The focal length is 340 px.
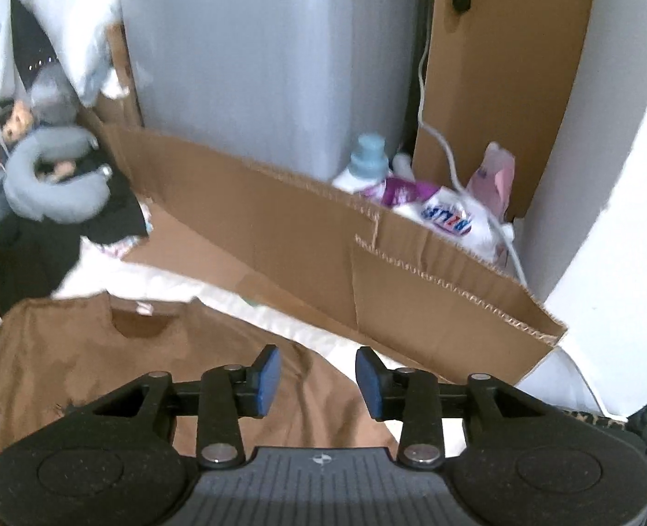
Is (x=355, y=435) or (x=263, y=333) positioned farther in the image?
(x=263, y=333)

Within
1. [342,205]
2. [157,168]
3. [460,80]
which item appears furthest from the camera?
[157,168]

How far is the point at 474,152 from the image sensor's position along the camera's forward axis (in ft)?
1.769

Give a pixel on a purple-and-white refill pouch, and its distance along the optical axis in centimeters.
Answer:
(438,208), 37.5 centimeters

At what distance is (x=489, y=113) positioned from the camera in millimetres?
478

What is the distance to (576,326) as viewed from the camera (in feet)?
0.910

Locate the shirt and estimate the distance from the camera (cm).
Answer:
(188, 356), 46.0 cm

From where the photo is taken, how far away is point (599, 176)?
22.5 cm

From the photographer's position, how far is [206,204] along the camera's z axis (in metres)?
0.584

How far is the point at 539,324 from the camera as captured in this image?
0.282 m

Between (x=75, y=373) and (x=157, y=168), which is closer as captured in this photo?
(x=75, y=373)

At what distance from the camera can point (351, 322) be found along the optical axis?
1.626ft

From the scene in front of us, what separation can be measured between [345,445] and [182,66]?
0.599 meters

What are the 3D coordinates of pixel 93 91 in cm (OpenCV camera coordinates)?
(-45.9, -35.0, 50.7)

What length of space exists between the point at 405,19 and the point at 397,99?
6.03 inches

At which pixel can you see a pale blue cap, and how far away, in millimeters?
(365,167), 448 millimeters

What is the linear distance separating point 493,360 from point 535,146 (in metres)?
0.371

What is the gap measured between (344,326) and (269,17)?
441 mm

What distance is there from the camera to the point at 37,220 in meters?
0.514

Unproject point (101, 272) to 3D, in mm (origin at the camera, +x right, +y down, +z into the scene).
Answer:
(-430, 13, 560)
